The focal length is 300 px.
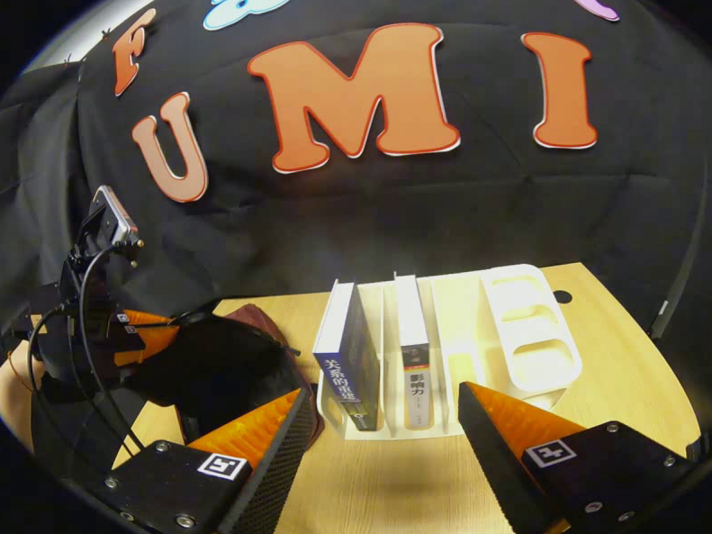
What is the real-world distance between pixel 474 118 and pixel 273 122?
0.39 metres

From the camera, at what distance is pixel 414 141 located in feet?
1.61

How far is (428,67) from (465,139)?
0.17 m

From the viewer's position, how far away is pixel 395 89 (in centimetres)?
42.0

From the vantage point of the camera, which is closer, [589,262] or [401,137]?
[401,137]

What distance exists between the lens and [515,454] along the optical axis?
0.07m

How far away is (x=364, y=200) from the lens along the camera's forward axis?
1.962ft

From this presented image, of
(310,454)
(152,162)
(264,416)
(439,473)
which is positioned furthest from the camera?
(152,162)

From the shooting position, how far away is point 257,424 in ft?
0.35

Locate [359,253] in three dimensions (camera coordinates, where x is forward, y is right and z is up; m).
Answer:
(0.704, 0.009, 0.037)

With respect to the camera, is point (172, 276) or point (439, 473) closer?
point (439, 473)

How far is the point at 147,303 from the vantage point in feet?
2.92

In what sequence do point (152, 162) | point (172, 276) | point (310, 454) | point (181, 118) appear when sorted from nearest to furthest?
point (310, 454) < point (181, 118) < point (152, 162) < point (172, 276)

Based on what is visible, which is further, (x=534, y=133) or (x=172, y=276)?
(x=172, y=276)

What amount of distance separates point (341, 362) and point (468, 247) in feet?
1.61

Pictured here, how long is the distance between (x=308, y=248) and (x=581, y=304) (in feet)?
2.34

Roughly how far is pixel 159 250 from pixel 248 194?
0.41m

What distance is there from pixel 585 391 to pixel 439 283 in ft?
1.25

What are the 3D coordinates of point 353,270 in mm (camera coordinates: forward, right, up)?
(746, -7, -11)

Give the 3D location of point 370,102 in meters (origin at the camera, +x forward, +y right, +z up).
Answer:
(0.442, 0.022, 0.338)

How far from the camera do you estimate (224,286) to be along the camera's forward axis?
81.8 cm

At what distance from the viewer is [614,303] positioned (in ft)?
1.68

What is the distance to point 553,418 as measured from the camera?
0.09 metres
